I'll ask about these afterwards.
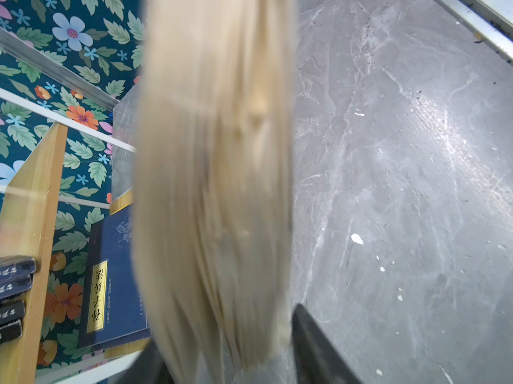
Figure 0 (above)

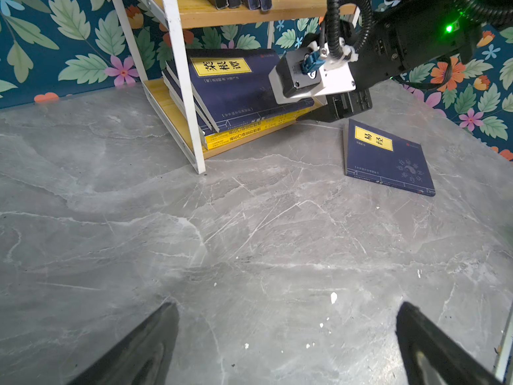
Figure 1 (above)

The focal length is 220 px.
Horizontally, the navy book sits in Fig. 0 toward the left.
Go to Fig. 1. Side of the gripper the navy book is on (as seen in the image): right
